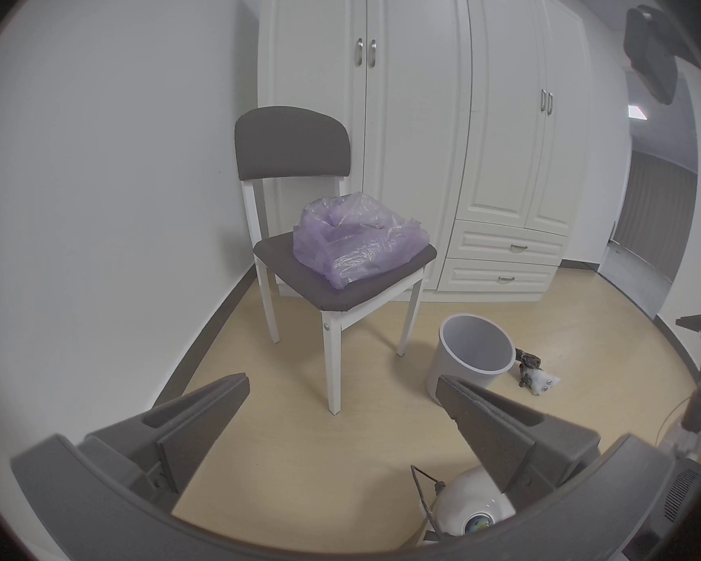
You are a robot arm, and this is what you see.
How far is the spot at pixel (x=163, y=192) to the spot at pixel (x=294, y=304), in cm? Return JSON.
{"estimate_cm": 72.0}

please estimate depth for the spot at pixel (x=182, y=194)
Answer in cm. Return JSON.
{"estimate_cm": 53.8}

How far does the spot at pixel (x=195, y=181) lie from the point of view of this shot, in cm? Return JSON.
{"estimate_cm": 59.2}

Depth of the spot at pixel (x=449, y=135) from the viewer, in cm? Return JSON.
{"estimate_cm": 63.3}

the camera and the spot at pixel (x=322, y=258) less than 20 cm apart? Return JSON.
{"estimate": false}

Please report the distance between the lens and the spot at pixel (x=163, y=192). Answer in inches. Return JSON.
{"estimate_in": 17.9}

